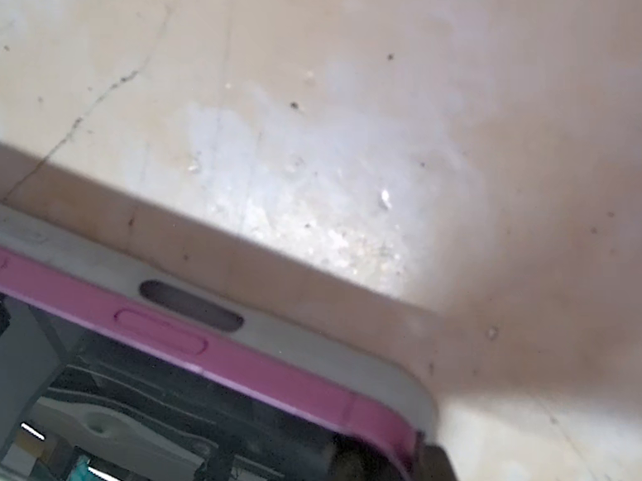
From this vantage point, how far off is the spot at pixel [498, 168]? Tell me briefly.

About 3.3 in.

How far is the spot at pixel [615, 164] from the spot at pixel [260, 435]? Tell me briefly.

Close to 3.0 in.

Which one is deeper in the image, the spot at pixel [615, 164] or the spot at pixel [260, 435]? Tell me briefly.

The spot at pixel [260, 435], I'd say.

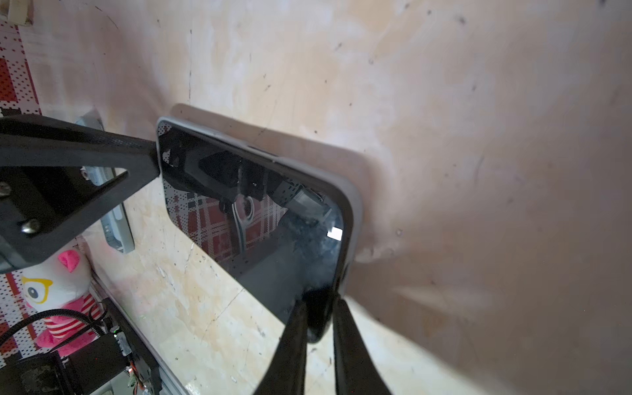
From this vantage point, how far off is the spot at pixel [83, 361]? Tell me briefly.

About 12.4 in.

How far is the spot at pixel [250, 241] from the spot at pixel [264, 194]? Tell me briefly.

Close to 1.1 in.

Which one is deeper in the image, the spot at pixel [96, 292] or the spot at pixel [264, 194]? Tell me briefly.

The spot at pixel [96, 292], I'd say.

